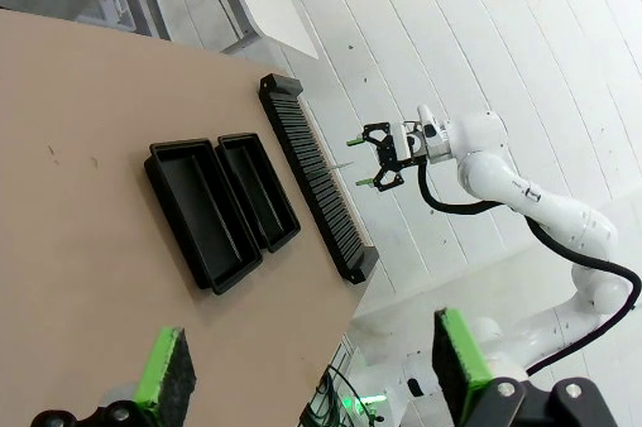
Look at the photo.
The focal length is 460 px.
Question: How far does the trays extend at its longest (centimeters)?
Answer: 19.2 cm

